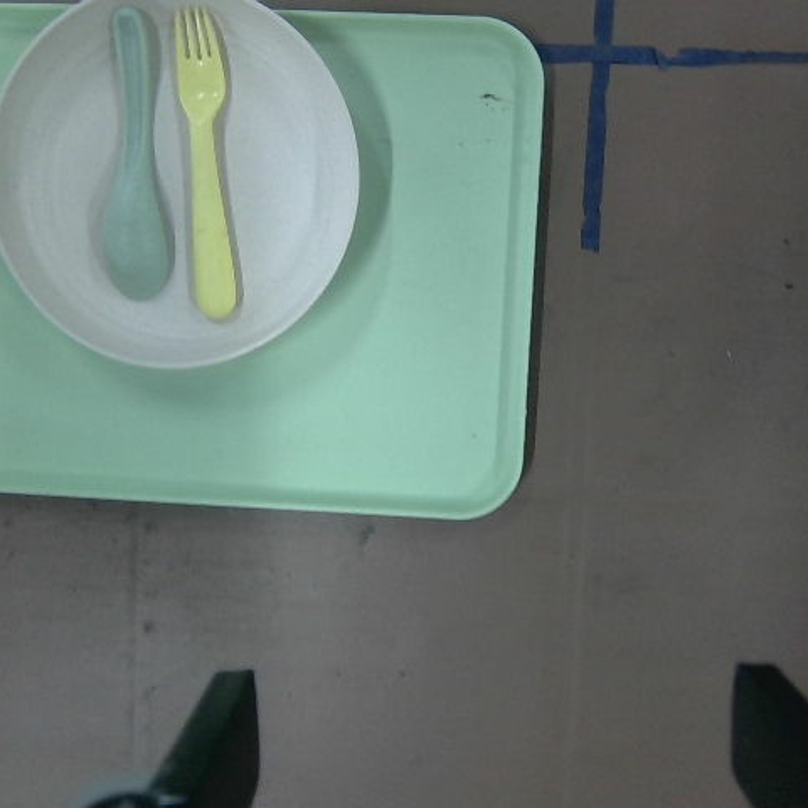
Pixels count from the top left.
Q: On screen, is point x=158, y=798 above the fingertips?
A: no
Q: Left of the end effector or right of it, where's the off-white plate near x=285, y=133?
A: left
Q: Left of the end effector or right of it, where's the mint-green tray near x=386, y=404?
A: left
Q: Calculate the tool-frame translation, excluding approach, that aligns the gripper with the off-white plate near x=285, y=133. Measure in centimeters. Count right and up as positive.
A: (-9.4, 17.7)
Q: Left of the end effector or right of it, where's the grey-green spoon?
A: left
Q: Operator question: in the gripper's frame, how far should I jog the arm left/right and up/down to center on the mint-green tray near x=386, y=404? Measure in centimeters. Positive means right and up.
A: (-4.0, 3.0)
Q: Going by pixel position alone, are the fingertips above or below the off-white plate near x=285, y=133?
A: below
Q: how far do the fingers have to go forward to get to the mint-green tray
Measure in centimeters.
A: 27.7
